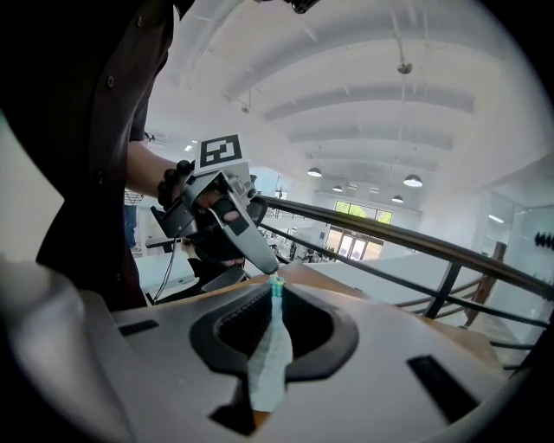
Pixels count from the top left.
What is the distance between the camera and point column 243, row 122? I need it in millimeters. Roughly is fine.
3609

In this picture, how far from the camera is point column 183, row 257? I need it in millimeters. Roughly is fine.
721

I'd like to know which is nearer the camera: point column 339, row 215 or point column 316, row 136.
point column 339, row 215

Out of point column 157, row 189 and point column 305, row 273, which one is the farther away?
point column 305, row 273

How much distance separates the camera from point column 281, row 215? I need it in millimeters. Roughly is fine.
6534

